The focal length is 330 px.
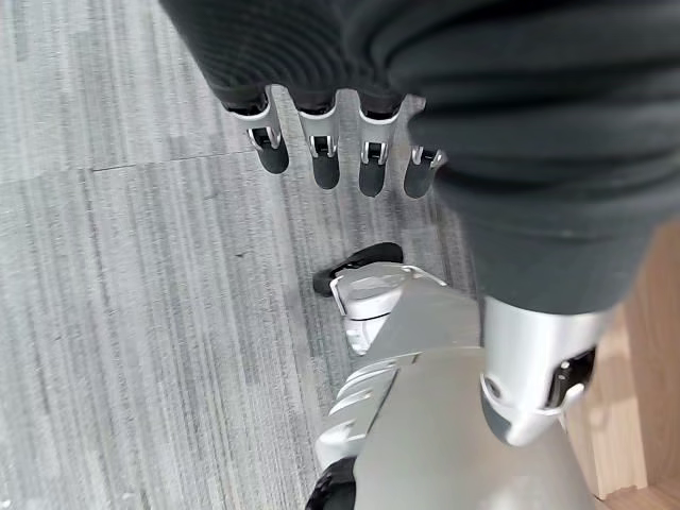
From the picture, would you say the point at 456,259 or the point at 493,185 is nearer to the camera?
the point at 493,185

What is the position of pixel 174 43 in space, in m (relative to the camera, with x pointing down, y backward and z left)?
(-0.425, -0.614, 0.319)

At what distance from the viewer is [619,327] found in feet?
2.11

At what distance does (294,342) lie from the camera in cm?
63.0

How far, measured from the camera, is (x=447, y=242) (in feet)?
2.17

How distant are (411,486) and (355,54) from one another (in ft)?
0.46

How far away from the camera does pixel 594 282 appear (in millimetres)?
64

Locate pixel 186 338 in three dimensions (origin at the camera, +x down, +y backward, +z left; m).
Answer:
(0.115, -0.611, 0.296)

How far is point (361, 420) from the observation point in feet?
0.55

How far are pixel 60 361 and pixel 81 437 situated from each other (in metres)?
0.14

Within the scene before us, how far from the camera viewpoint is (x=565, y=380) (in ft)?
0.26

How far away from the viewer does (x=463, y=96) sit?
5.7cm

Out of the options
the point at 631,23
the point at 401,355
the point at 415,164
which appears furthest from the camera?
the point at 401,355

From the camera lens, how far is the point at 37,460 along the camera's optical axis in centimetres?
58.4

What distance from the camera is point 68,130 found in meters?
0.59

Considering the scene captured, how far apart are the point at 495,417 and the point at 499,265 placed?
0.166ft

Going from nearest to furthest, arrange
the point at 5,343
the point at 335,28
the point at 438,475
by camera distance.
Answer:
the point at 335,28 → the point at 438,475 → the point at 5,343

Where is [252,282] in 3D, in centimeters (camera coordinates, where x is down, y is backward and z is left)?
(1.3, -62.3, 18.0)

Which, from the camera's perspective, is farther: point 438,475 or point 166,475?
point 166,475

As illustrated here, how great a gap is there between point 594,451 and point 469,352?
684 millimetres

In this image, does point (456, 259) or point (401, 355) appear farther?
point (456, 259)

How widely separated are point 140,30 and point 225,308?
1.739 ft

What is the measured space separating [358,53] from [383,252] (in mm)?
580
